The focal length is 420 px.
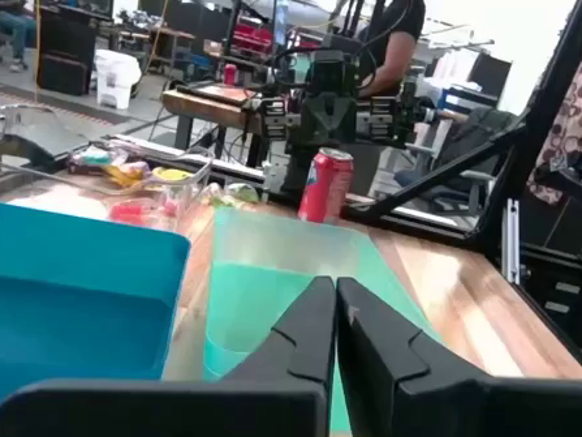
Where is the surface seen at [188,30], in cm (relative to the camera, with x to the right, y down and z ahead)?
(-124.9, -227.9, 516.6)

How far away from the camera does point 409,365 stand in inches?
2.44

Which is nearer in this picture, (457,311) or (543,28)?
(457,311)

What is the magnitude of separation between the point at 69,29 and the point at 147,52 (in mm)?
870

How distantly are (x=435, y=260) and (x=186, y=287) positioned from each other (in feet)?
1.390

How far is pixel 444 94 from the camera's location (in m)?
3.861

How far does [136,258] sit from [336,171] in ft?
1.116

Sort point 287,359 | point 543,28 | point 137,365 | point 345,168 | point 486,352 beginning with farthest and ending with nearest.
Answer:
1. point 543,28
2. point 345,168
3. point 486,352
4. point 137,365
5. point 287,359

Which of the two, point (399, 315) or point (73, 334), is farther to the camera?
point (73, 334)

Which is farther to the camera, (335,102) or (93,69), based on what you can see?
(93,69)

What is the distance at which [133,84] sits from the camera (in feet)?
16.840

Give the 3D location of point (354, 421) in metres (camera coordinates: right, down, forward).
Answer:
(0.013, 0.041, 0.084)

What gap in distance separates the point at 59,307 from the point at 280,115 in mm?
367

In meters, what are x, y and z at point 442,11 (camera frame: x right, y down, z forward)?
(1.764, -2.416, 4.891)

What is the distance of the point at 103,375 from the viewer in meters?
0.264

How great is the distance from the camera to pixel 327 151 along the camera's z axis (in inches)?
26.04

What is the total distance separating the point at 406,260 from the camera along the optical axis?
654 mm

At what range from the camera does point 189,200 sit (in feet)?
2.165

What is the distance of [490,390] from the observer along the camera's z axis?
3.7 centimetres

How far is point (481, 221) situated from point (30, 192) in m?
0.716

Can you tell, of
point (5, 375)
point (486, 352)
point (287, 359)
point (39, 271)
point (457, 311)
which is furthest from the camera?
point (457, 311)

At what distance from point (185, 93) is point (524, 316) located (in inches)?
64.33

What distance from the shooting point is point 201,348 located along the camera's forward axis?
1.171ft
